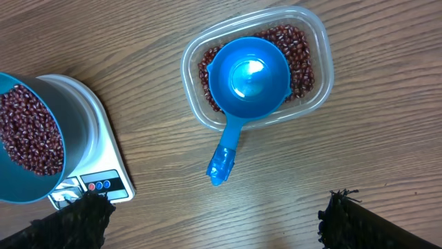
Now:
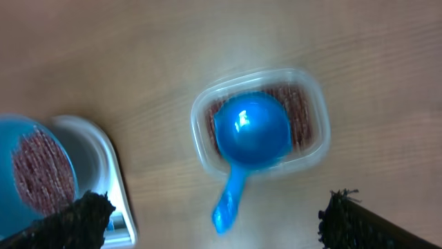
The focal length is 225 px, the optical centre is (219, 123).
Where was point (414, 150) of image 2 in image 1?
[420, 97]
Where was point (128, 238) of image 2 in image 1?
[126, 194]
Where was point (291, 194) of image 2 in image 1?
[288, 146]
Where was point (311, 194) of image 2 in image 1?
[309, 146]
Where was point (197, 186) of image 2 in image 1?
[193, 141]
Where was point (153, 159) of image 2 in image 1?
[145, 115]
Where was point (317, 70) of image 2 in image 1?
[321, 10]
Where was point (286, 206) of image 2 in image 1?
[284, 158]
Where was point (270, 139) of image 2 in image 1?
[268, 87]
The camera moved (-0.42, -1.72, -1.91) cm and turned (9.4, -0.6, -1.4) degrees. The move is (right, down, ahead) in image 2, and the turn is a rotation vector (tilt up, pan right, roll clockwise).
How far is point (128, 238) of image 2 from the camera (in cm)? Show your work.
In image 1: (126, 194)
Lens distortion: small
Without the rotation = (126, 194) rotated by (-9.4, 0.6, 1.4) degrees = (120, 234)
Shift in x = 120 - 128 = -8 px, too small to triangulate
Depth ≈ 36.3 cm
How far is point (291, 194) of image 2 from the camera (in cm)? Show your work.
In image 1: (288, 146)
Lens distortion: small
Without the rotation = (288, 146) rotated by (-9.4, 0.6, 1.4) degrees = (292, 186)
Shift in y = 186 - 194 = -8 px, too small to triangulate
Depth ≈ 34.0 cm
